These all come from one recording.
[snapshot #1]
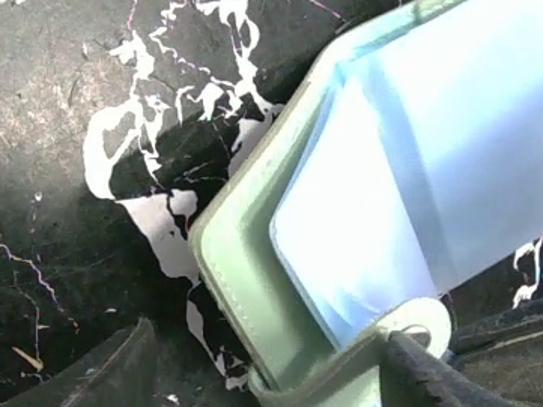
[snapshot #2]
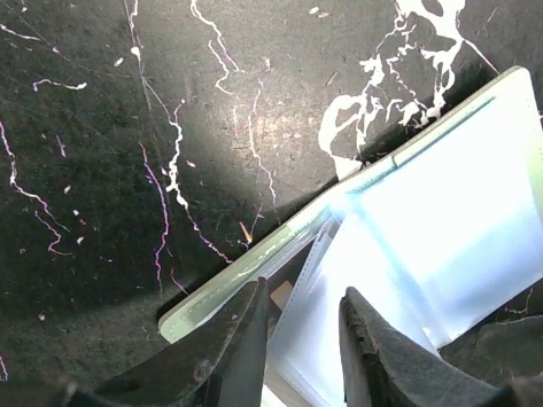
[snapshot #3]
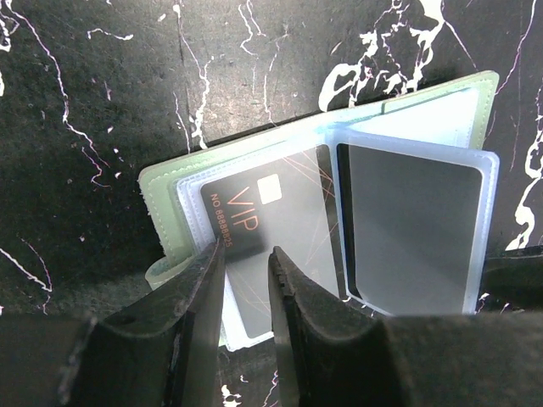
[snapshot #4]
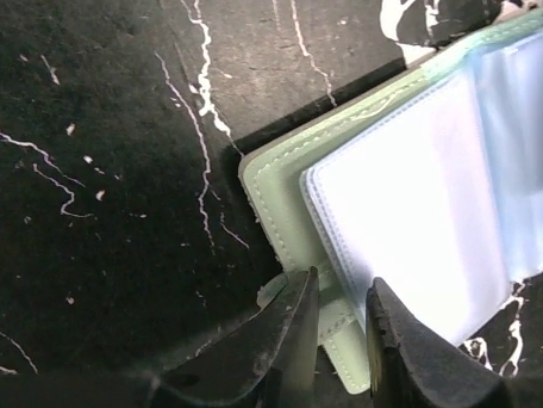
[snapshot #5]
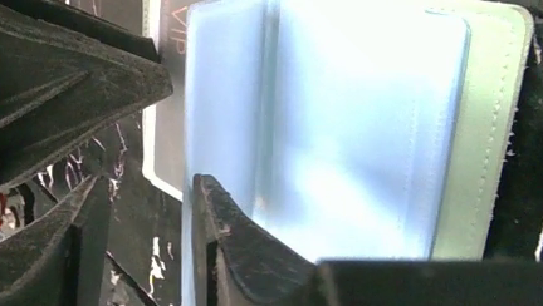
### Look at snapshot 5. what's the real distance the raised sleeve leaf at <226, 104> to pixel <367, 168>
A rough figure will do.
2 in

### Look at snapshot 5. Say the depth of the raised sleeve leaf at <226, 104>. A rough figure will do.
About 7 in from the camera.

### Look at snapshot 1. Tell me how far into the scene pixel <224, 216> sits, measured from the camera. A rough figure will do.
The camera is 6 in from pixel <224, 216>.

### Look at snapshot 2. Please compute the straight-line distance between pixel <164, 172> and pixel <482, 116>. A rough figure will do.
Somewhere around 4 in.

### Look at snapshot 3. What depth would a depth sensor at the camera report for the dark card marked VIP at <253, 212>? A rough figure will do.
It's 6 in away.

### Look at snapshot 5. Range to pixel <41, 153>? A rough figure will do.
The camera is 7 in from pixel <41, 153>.

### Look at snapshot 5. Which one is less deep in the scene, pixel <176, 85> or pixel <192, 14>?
It's pixel <192, 14>.

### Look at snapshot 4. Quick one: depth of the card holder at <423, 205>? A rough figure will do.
It's roughly 6 in from the lens.

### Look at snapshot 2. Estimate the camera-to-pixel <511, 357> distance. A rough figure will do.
8 in, roughly.

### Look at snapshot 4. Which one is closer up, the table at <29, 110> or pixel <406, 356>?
Pixel <406, 356> is the nearer one.

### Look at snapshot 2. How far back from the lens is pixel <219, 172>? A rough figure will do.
I'd say 6 in.

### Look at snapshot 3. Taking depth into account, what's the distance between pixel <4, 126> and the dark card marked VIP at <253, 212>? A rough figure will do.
Approximately 4 in.

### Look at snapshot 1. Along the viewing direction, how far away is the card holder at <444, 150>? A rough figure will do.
That's 8 in.

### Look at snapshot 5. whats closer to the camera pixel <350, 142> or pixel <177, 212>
Looks like pixel <350, 142>.

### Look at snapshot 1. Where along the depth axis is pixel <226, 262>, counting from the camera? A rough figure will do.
Its depth is about 6 in.

